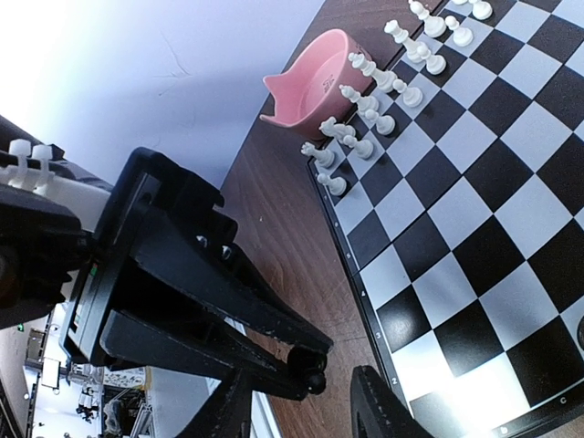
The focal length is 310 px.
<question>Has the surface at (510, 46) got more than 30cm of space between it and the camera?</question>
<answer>no</answer>
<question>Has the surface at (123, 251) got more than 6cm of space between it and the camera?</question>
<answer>yes</answer>
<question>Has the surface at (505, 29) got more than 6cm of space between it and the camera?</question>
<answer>yes</answer>
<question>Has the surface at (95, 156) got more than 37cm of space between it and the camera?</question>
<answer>yes</answer>
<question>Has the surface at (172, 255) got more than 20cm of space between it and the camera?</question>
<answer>no</answer>
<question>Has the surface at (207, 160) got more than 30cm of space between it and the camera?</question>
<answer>yes</answer>
